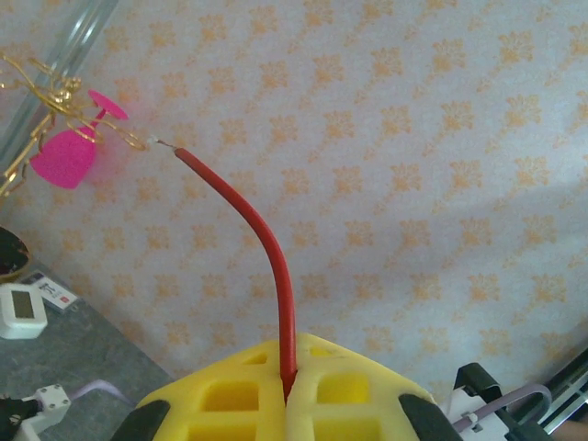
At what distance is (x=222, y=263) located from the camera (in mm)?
666

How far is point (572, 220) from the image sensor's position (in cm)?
55.7

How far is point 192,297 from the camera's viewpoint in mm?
681

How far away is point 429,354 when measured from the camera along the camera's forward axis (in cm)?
61.7

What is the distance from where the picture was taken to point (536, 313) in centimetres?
58.1

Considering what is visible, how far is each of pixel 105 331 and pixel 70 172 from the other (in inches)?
11.39

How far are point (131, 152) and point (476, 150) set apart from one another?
60.5 centimetres

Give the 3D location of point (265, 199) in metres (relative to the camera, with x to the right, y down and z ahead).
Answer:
(-0.042, -0.038, 0.644)

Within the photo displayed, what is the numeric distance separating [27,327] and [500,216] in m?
0.73

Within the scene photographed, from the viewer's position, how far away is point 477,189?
1.899 feet

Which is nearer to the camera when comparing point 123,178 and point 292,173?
point 292,173

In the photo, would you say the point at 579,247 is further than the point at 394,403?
Yes

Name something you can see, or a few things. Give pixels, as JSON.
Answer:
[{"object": "red cable", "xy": [274, 260]}]

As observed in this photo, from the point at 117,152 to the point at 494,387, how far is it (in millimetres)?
687

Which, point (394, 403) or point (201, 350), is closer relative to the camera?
point (394, 403)

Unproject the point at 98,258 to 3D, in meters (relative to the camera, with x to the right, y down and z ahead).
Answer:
(-0.378, 0.074, 0.712)

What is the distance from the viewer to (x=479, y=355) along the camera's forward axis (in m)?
0.60

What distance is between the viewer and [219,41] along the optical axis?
63.2cm
